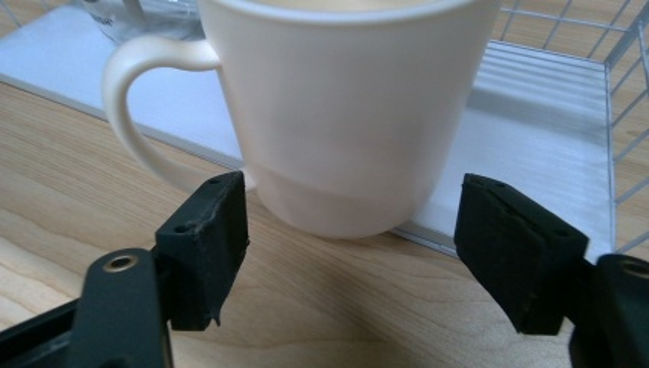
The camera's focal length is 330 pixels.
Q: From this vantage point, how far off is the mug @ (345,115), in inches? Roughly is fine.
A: 3
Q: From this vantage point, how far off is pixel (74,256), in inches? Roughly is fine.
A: 6
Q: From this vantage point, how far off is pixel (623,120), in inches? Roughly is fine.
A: 7
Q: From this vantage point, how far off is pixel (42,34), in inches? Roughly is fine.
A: 10
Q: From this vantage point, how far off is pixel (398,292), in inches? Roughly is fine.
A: 5
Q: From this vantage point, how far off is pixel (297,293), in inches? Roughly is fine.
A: 5
